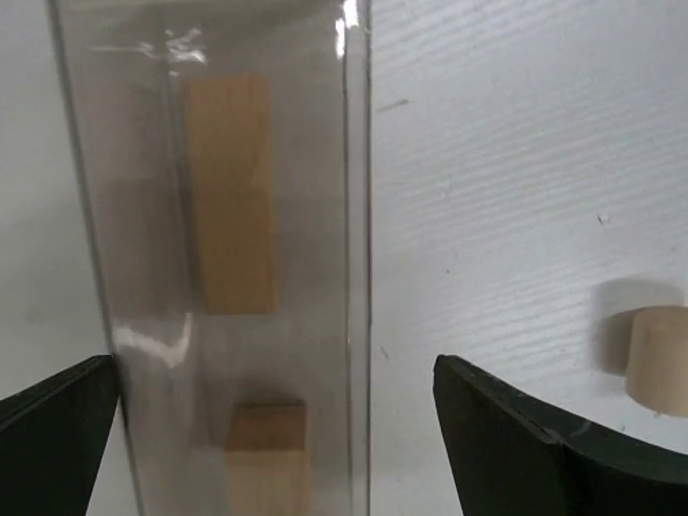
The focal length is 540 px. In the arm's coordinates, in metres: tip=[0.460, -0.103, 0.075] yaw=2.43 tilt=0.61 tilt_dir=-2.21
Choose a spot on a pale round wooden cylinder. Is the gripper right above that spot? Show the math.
Pale round wooden cylinder: pixel (677, 341)
Spot straight below the gripper: (283, 316)
Error right in the image ~ 0.132 m
Error up in the image ~ -0.003 m
Image right, in the arm's axes = (cos(yaw), sin(yaw)) = (cos(2.43), sin(2.43)) = (-0.757, 0.653)
Image up, in the arm's axes = (-sin(yaw), cos(yaw)) = (-0.653, -0.757)
Move = error right * image right + error up * image up = 0.132 * (-0.757, 0.653) + (-0.003) * (-0.653, -0.757) = (-0.098, 0.088) m
New position = tip + move = (0.460, -0.103) + (-0.098, 0.088) = (0.362, -0.015) m
Length of the move = sqrt((-0.098)**2 + 0.088**2) = 0.132 m
Lined up (within 0.02 m)? 0.132 >= 0.02, so no
